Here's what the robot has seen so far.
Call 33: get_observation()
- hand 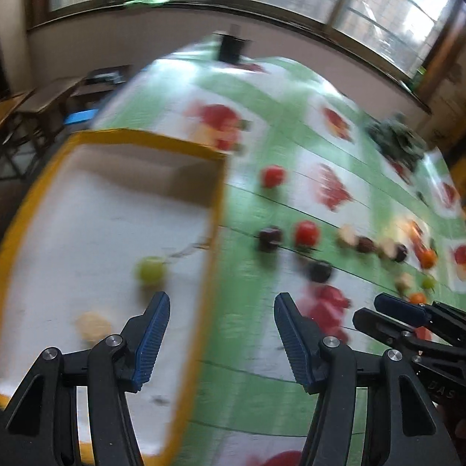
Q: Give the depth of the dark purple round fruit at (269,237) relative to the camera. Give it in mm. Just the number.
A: 226
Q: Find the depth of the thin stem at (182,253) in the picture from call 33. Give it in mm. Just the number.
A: 216
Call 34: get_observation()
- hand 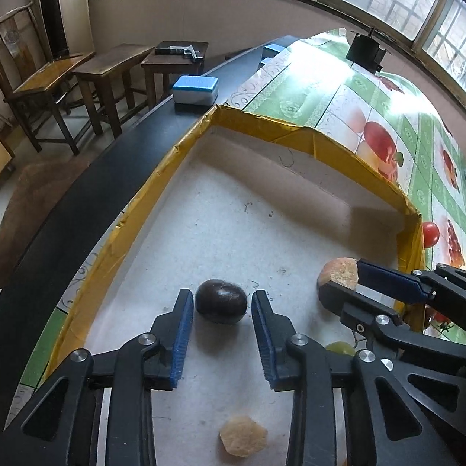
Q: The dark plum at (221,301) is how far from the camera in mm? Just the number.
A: 111
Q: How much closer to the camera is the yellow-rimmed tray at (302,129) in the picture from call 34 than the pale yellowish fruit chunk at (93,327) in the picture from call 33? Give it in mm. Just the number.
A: 24
